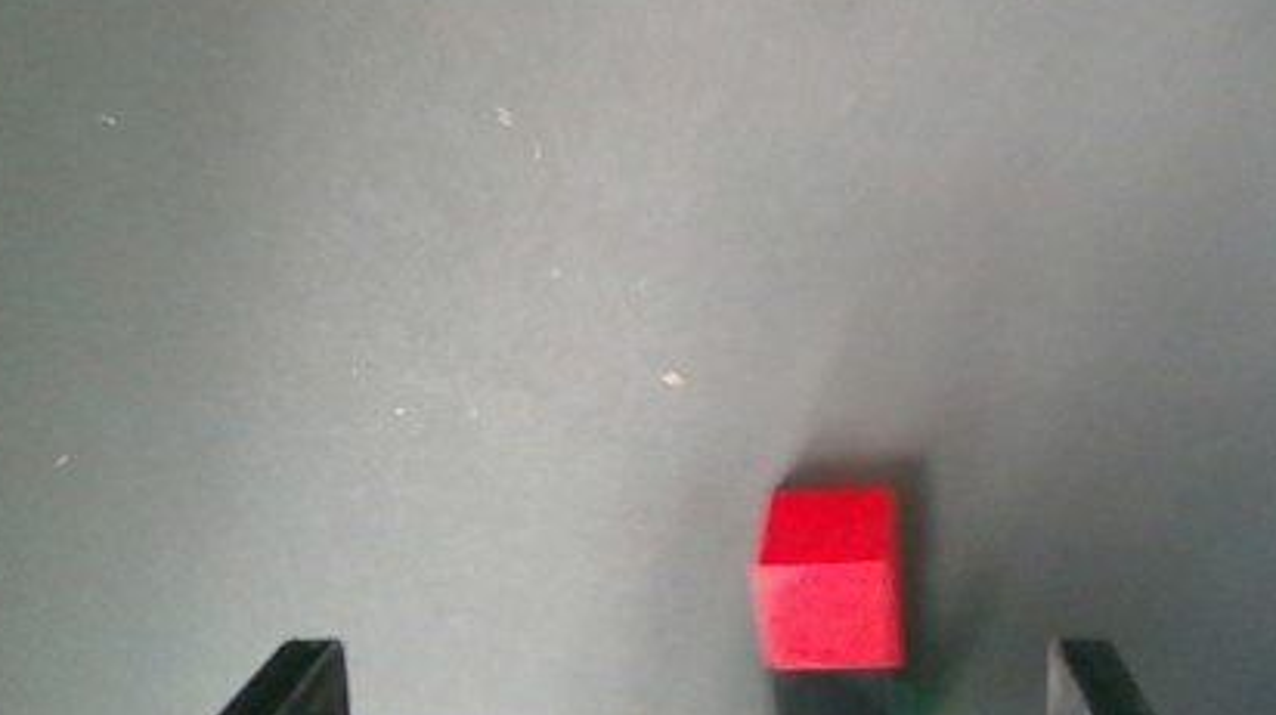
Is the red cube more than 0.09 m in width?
No.
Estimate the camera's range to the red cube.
Around 0.304 m.
